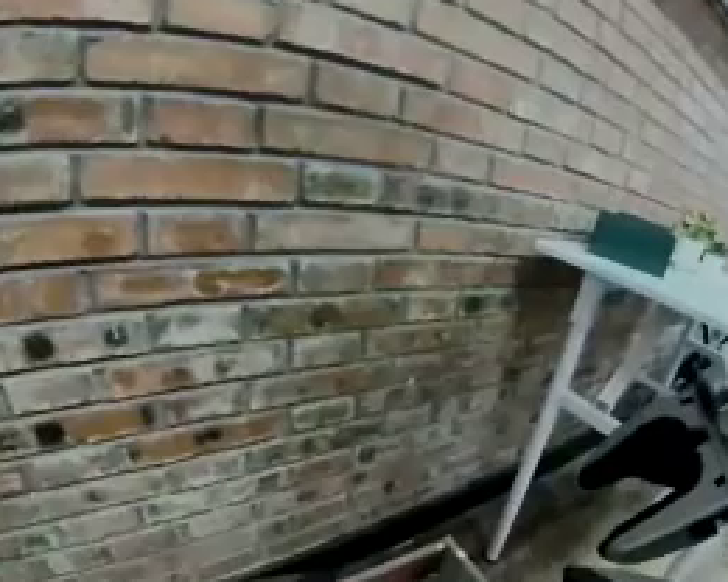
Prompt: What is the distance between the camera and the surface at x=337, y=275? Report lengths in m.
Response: 0.602 m.

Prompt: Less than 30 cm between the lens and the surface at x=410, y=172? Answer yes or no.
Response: no

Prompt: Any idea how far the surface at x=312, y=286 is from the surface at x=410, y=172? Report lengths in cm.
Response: 20.9 cm

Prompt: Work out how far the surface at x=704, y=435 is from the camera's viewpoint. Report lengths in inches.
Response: About 8.5 in.

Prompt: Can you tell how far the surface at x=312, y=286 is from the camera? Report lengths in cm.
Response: 58.9 cm, roughly.

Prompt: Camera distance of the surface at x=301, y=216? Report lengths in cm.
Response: It's roughly 54.7 cm from the lens.

